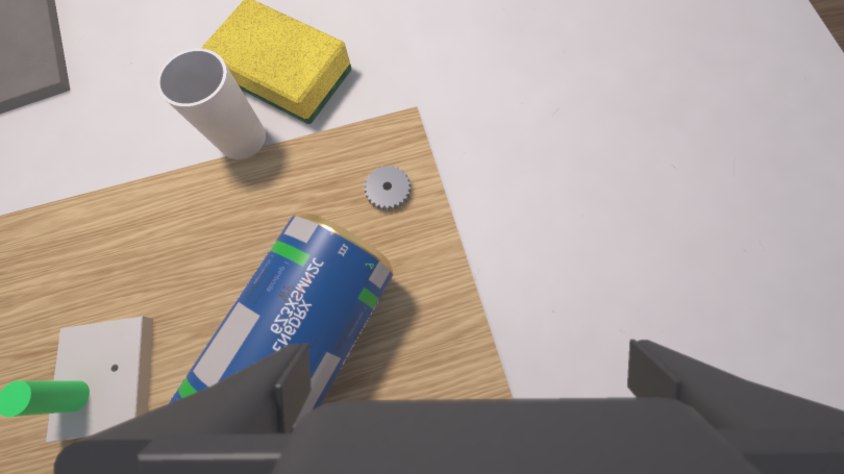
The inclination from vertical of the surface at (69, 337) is 90 degrees.
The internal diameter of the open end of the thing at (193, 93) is 1.4 in.
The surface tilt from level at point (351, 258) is 30 degrees.
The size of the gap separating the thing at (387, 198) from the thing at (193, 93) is 3.2 in.
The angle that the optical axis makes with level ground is 72 degrees.
